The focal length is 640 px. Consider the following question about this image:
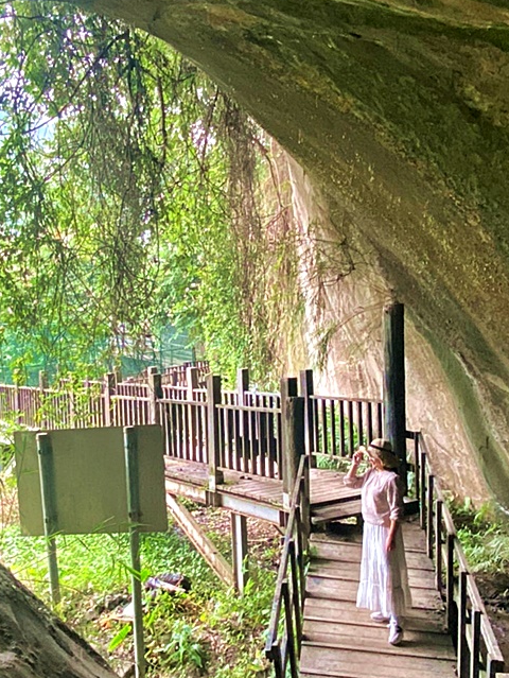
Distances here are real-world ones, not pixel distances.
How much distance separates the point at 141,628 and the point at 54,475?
1084mm

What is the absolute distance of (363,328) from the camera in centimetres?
1046

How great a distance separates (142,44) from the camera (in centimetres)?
539

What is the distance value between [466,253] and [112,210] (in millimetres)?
2983

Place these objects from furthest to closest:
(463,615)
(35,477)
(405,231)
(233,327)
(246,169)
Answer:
(233,327) > (246,169) > (405,231) > (463,615) > (35,477)

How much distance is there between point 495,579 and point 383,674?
10.2 ft

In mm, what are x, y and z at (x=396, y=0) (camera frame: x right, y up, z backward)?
(569, 1370, -2777)

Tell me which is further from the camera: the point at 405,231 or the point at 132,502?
the point at 405,231

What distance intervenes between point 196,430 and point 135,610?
18.3ft

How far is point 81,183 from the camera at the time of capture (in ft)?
18.7

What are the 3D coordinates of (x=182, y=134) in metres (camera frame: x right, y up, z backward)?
(-0.71, 1.99, -6.42)

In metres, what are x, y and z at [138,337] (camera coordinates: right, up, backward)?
(-1.12, 0.00, -6.08)

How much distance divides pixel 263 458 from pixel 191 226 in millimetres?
3140

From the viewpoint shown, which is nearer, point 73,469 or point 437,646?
point 73,469

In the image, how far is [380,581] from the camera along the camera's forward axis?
557 centimetres

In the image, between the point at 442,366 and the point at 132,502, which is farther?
the point at 442,366

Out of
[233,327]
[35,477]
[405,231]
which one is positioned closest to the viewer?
[35,477]

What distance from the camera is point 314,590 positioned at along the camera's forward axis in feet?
20.7

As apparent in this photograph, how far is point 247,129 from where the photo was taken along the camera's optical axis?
7.19m

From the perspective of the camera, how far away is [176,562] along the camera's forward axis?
10.4 m

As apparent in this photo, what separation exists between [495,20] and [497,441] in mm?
6160

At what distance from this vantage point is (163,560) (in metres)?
10.4

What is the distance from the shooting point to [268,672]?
6973 mm
